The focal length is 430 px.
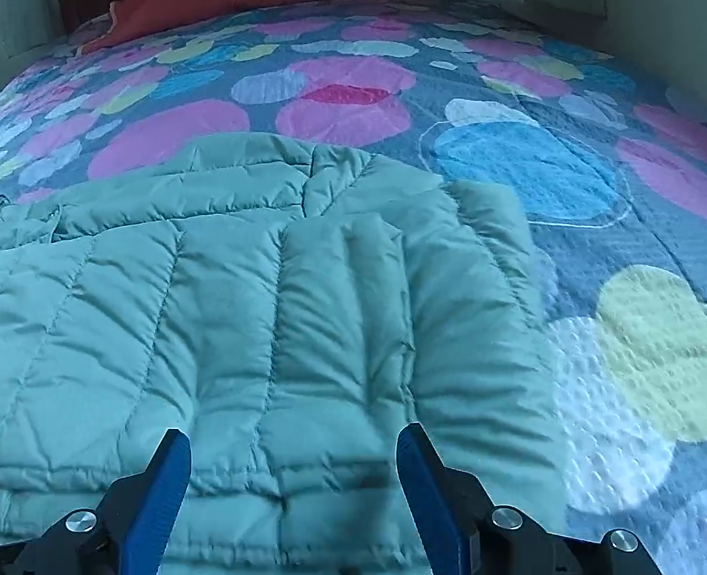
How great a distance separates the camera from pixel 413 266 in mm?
179

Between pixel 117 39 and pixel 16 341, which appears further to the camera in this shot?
pixel 117 39

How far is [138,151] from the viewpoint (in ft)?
1.090

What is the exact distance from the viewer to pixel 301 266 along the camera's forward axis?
0.189 m

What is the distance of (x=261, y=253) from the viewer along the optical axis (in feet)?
0.653

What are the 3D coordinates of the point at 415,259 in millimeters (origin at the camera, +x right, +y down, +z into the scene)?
(27, -12, 181)

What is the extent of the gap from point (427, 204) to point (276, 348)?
102mm

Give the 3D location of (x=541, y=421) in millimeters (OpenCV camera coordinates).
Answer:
(66, 44, 131)

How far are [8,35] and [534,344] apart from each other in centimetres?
180.3

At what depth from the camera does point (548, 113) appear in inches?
14.37

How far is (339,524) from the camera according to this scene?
113 millimetres

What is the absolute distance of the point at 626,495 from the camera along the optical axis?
12.8 centimetres

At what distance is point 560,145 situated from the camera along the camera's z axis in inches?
12.35

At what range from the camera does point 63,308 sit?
16.6 cm

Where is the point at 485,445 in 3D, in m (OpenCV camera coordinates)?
(0.045, 0.050, 0.128)

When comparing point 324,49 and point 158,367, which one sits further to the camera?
point 324,49

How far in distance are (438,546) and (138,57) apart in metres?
0.907

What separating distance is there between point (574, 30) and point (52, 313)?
986 millimetres

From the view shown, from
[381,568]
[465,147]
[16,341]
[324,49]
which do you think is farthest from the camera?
[324,49]

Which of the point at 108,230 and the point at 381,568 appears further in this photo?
the point at 108,230

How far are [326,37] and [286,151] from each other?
17.26 inches

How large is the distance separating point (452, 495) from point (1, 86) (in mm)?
2217

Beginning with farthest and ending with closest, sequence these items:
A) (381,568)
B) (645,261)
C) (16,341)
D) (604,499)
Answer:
(645,261)
(16,341)
(604,499)
(381,568)
